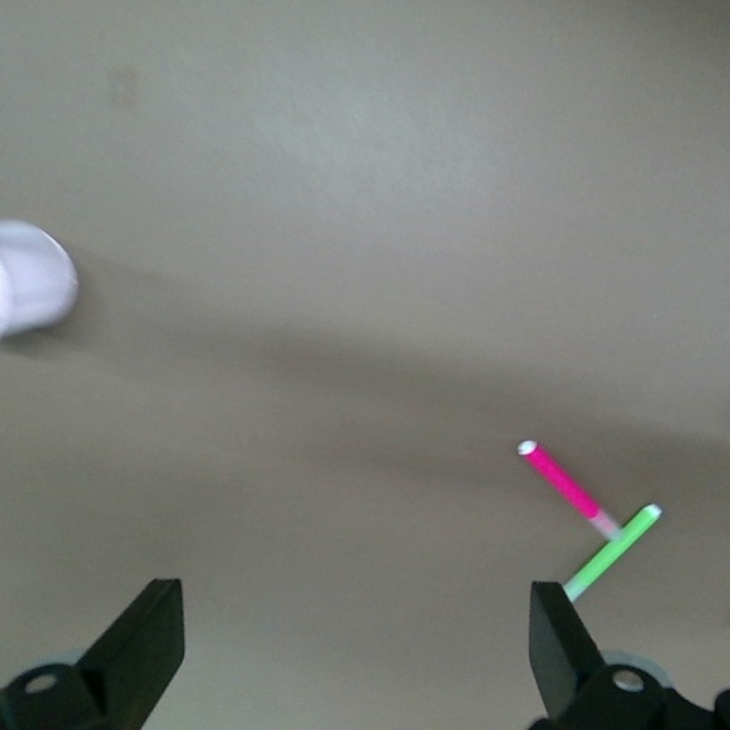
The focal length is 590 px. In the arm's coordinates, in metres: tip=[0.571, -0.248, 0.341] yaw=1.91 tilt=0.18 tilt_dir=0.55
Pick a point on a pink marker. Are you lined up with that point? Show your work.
Pink marker: pixel (531, 449)
Where the gripper would land: (367, 340)
Gap right in the image ≈ 0.142 m
Gap up in the image ≈ -0.101 m
Image right, in the arm's axes = (cos(yaw), sin(yaw)) = (cos(1.91), sin(1.91)) = (-0.333, 0.943)
Image up, in the arm's axes = (-sin(yaw), cos(yaw)) = (-0.943, -0.333)
Move = gap right × image right + gap up × image up = 0.142 × (-0.333, 0.943) + (-0.101) × (-0.943, -0.333) = (0.048, 0.168) m
Target = tip + move = (0.571, -0.248) + (0.048, 0.168) = (0.619, -0.080) m
Length of the move = √(0.048² + 0.168²) = 0.175 m
Lined up (within 0.02 m)? 0.175 ≥ 0.02, so no
